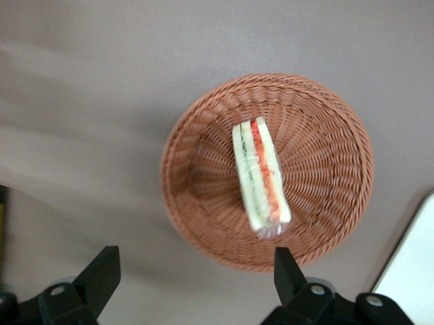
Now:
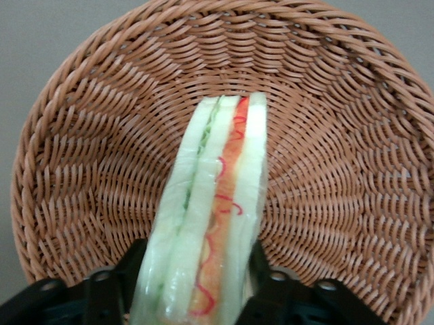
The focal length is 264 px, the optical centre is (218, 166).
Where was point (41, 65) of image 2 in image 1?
[145, 132]
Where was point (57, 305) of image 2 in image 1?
on the gripper
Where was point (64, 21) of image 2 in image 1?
[150, 107]
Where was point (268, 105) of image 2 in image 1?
[265, 117]
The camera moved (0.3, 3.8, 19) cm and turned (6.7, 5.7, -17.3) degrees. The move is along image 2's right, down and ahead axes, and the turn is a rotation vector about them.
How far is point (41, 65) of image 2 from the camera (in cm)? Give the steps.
In image 1: (145, 132)
Lens distortion: small
With the camera's turn undone = (145, 132) rotated by (-6.7, -5.7, 17.3) degrees = (127, 138)
Shift in x = 127 - 41 = 86 px
Pixels from centre = 127 - 218 = -91 px
Depth = (focal length · move right - pixels from centre · move ahead) / shift = (264 · 0.3 - (-91) · 19) / 86 = (79.2 - (-1729)) / 86 = 1808.2 / 86 = 21.0 cm
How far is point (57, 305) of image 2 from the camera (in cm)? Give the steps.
In image 1: it moves with the camera, so can't triangulate
Estimated depth ≈ 10.2 cm
